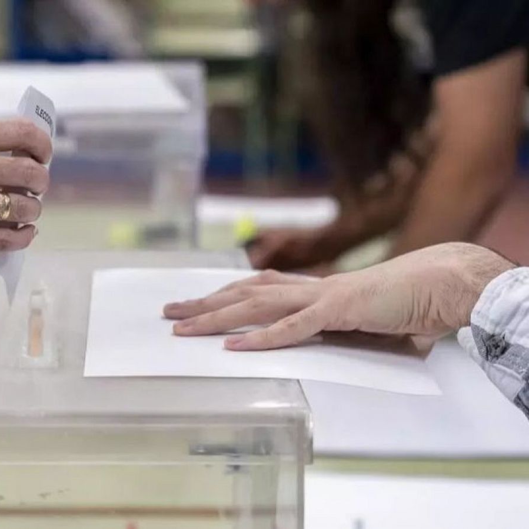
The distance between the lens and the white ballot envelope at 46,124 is 4.0 ft.
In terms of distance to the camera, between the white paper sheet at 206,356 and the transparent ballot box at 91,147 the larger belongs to the transparent ballot box.
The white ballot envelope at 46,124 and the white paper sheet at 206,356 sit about 0.6 ft from each other.
